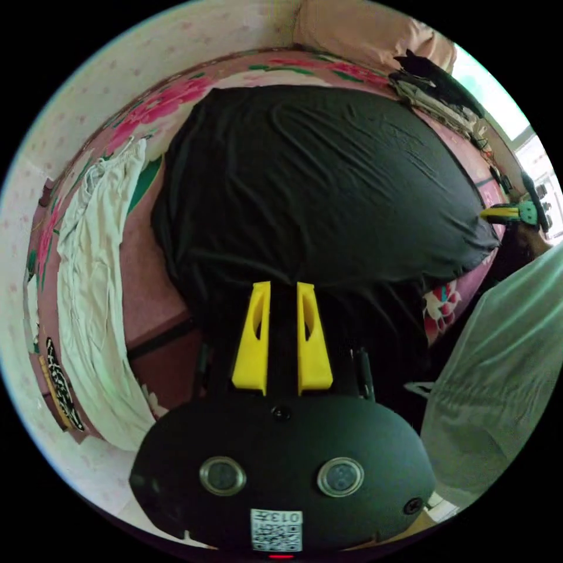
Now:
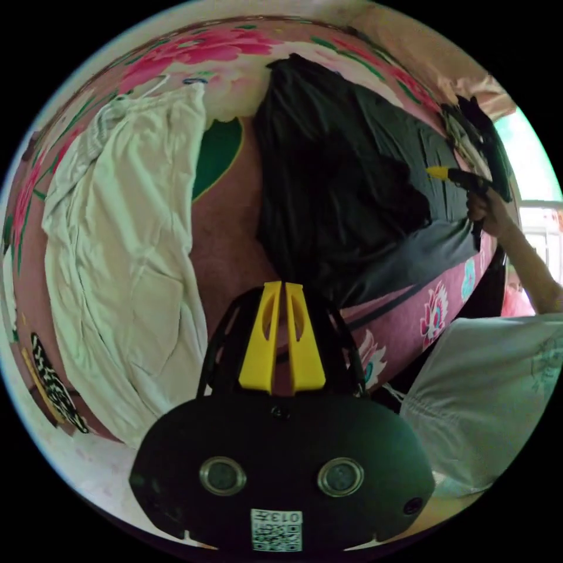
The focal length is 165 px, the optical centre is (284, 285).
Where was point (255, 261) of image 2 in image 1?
[151, 245]
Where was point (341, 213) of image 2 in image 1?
[219, 183]
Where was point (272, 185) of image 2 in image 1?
[167, 188]
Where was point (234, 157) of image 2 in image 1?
[152, 181]
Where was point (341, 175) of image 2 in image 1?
[224, 156]
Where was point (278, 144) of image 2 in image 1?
[177, 159]
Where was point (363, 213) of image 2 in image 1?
[245, 175]
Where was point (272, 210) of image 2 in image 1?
[162, 204]
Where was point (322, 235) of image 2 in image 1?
[199, 207]
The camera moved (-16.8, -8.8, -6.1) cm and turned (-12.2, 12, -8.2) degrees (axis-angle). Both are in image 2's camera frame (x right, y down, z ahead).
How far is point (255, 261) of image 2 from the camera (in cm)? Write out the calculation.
Same point in image 1: (151, 245)
Lens distortion: too large to triangulate
Depth ~ 18.1 cm
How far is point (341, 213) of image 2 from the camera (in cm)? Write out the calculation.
Same point in image 1: (219, 183)
Lens distortion: too large to triangulate
Depth ~ 19.1 cm
